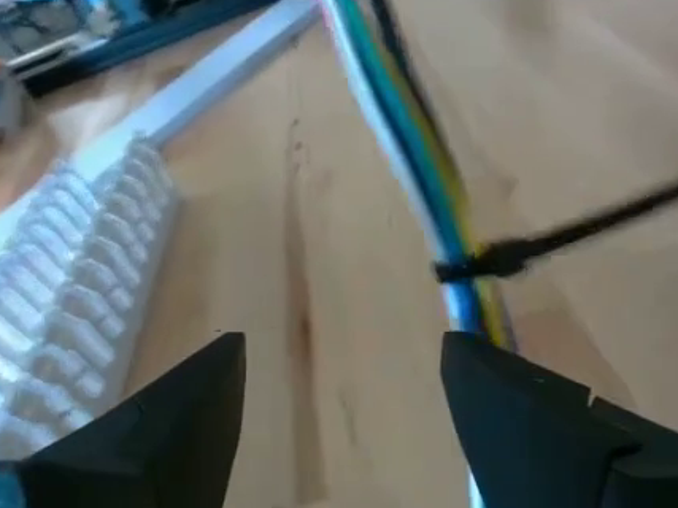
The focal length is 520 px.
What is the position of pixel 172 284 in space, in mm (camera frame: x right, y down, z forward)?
(-80, 15, 241)

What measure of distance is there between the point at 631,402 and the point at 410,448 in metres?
0.063

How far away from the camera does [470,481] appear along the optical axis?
145 millimetres

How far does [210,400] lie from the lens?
7.1 cm

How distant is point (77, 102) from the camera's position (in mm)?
462

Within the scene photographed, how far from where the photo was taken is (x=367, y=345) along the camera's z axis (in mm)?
187

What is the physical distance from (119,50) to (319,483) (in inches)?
18.58

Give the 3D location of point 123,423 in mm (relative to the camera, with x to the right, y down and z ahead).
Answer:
(-28, 22, 63)

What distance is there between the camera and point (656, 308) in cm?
16.7

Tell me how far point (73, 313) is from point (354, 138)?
0.167 meters

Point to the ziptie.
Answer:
(615, 215)

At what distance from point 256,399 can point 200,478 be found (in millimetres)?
120

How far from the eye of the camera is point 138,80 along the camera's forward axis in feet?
1.481

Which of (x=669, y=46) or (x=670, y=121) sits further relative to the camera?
(x=669, y=46)

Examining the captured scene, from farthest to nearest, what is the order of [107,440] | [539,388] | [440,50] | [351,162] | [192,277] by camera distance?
[440,50]
[351,162]
[192,277]
[539,388]
[107,440]

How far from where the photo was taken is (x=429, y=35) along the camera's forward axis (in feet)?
1.125

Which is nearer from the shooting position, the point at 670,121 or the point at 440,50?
the point at 670,121

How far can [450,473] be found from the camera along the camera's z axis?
0.485 ft
